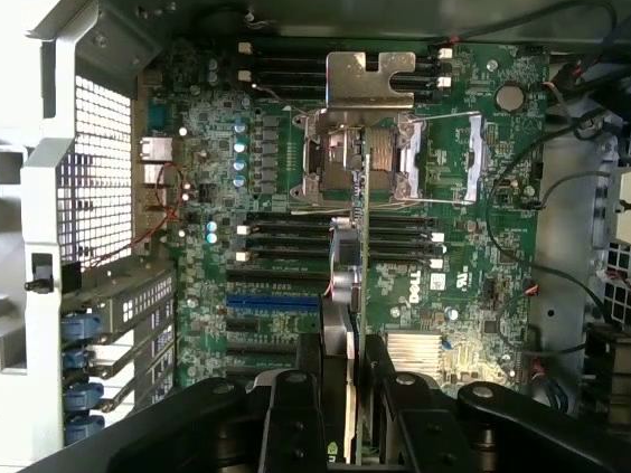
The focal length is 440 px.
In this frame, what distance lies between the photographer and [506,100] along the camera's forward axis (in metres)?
0.33

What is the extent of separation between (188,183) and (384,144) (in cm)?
15.3

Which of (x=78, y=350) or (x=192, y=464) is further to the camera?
(x=78, y=350)

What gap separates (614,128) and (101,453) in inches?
15.53

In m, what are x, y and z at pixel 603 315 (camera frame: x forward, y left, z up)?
(0.338, -0.220, -0.061)

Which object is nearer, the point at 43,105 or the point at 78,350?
the point at 43,105

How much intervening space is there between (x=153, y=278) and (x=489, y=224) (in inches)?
9.97

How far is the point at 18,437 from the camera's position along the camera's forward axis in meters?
0.39

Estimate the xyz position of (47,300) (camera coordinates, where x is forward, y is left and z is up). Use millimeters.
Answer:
(204, 126, -30)

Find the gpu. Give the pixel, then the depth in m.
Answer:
[360, 282], 0.153 m

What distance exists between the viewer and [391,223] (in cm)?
34.1

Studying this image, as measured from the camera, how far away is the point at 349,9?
28.2 centimetres

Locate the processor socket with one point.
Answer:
[352,158]

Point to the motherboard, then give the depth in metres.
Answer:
(207,236), 0.342 metres

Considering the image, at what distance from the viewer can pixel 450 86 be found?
0.33m

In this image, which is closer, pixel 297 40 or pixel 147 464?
pixel 147 464

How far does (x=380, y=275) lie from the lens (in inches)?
13.78

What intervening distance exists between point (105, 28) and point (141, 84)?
98 mm

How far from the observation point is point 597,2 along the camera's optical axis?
0.26 m

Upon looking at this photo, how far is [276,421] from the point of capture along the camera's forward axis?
8.9 cm
